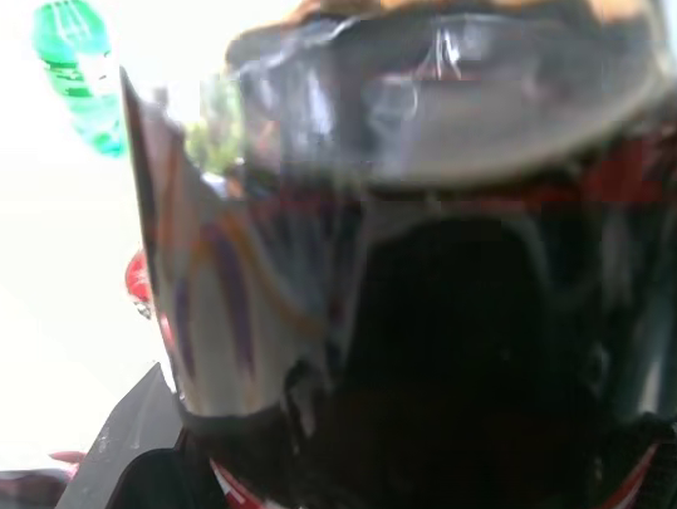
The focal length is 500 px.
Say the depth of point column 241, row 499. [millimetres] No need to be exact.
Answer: about 66mm
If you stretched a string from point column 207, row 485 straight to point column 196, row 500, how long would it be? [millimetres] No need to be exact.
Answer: about 3mm
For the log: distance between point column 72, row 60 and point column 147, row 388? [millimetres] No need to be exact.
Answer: about 361mm
